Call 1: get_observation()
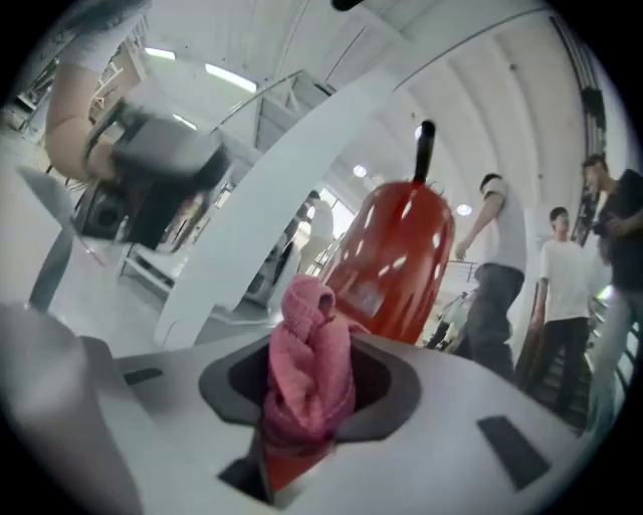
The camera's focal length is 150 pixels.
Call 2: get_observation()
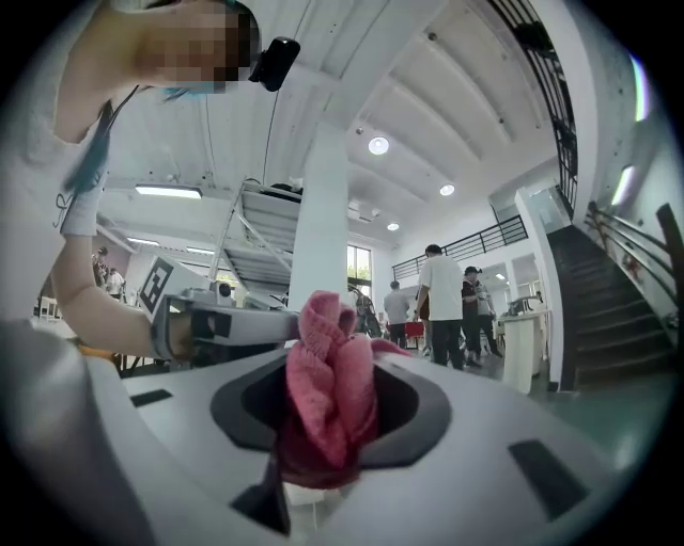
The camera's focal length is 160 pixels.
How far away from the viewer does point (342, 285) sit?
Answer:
~78.7 centimeters
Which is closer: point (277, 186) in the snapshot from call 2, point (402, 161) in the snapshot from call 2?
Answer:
point (277, 186) in the snapshot from call 2
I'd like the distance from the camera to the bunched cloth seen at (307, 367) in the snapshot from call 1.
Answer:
~7.9 centimeters
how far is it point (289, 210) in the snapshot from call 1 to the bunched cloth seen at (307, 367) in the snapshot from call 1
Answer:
~61.6 centimeters
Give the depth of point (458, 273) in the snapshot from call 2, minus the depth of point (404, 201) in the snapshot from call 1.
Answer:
141.1 centimeters
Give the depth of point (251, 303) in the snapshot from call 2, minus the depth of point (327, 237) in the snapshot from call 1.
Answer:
-118.6 centimeters
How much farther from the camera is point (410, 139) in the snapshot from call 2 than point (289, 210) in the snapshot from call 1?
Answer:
318.2 centimeters
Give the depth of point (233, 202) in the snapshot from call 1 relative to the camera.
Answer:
~53.2 centimeters
